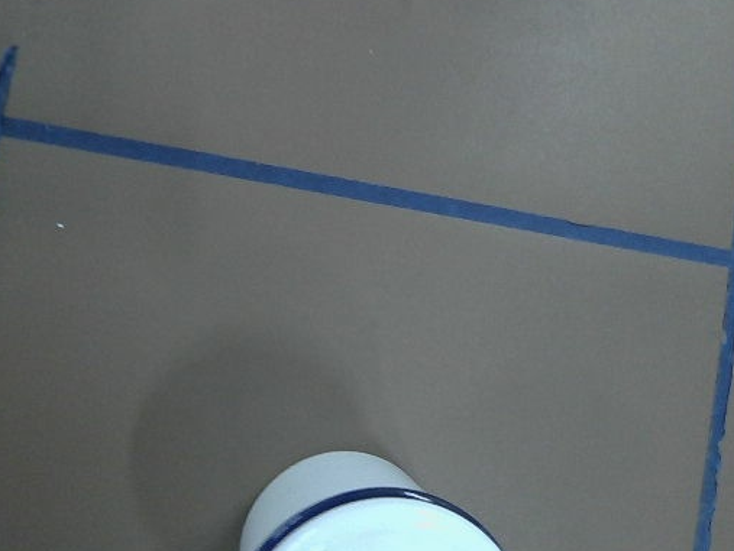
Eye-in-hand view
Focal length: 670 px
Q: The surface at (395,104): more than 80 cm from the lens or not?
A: No
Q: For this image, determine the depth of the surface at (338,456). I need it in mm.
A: ~330 mm
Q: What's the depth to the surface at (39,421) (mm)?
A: ~310 mm
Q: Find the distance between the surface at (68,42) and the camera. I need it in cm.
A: ~32.1 cm
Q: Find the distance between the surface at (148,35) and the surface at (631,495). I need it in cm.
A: ~34.7 cm
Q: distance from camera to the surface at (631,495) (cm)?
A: ~36.8 cm
